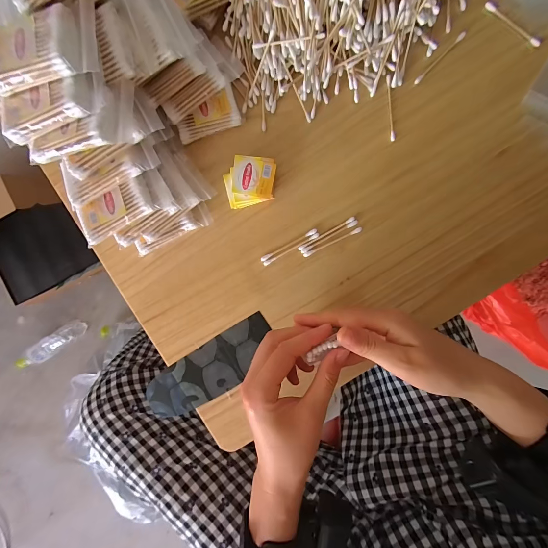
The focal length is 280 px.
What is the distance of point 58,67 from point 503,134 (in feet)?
1.407

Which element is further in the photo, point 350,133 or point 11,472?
point 11,472

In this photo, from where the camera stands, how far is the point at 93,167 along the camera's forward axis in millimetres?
252

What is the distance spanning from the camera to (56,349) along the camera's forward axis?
0.872 metres

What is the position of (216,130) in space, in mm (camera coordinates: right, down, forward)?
(-65, -163, 317)

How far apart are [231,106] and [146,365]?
1.234 ft

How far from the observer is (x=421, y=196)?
1.026 feet

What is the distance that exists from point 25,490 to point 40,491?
52 mm

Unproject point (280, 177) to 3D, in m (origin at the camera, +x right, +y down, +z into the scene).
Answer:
(0.007, -0.112, 0.322)

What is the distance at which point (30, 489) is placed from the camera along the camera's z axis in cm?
98.9

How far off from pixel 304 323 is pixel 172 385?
19.2 centimetres

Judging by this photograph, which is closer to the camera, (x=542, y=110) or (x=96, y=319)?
(x=542, y=110)

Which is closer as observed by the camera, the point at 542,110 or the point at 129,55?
the point at 129,55

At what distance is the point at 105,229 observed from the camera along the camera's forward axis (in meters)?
0.272

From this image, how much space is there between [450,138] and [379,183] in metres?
0.094

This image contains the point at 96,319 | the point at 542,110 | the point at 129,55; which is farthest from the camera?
the point at 96,319

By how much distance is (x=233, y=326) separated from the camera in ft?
1.091

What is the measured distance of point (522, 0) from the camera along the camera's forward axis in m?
0.291

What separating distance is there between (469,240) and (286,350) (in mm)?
251

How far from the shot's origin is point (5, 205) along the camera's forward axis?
56.0cm

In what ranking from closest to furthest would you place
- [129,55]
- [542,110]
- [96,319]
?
[129,55] < [542,110] < [96,319]

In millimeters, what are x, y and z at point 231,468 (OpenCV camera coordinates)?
(-53, 245, 356)

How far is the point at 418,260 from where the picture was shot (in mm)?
317
